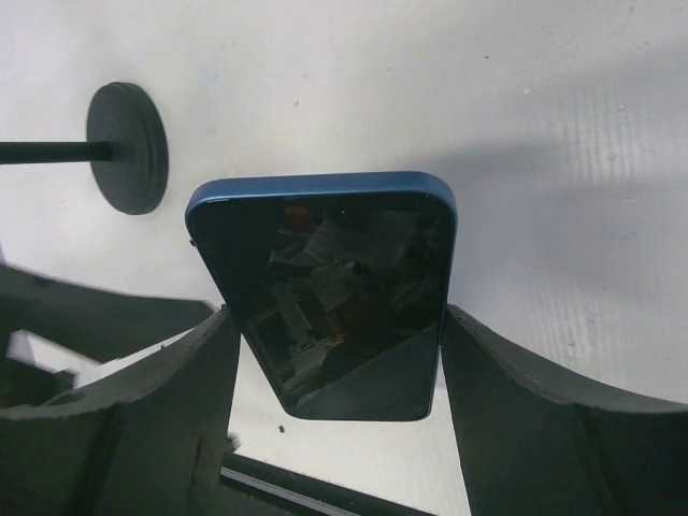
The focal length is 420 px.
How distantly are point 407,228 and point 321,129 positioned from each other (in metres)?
0.153

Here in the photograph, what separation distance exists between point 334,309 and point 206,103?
0.230m

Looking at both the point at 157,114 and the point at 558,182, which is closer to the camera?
the point at 558,182

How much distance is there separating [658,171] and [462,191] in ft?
0.249

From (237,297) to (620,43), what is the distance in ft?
0.540

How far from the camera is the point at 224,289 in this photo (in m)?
0.130

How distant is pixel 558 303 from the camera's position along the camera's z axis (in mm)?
184

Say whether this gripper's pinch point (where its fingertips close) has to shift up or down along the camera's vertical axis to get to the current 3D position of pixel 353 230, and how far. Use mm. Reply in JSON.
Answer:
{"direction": "up", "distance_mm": 26}

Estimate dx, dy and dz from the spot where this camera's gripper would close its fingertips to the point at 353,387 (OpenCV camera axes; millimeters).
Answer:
(4, 31, 17)

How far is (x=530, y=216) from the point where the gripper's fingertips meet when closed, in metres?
0.098

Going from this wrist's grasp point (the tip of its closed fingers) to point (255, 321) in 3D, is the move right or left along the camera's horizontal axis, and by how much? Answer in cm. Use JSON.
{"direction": "left", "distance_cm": 2.9}

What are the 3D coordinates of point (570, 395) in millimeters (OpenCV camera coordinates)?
(37, 22, 69)

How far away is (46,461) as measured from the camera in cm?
5.2

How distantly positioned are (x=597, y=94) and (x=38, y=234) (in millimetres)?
660

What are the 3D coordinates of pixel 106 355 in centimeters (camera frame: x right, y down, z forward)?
(-13.4, 5.1, 23.4)

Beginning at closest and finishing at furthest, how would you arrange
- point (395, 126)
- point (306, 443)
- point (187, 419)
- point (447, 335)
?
point (187, 419)
point (447, 335)
point (395, 126)
point (306, 443)

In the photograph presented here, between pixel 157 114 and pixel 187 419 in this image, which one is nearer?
pixel 187 419

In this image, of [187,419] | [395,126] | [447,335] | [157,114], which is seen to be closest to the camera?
[187,419]

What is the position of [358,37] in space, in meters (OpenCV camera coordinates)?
(0.007, -0.118, 0.216)

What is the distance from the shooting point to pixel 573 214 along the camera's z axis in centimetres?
17.4

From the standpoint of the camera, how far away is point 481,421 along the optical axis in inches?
4.04

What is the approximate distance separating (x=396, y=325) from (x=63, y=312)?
0.168 m

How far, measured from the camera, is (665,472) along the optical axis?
48mm

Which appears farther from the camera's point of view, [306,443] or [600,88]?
[306,443]

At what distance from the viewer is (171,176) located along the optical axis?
34.5 cm

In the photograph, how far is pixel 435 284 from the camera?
0.123 metres

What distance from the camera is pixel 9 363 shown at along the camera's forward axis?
20.1cm
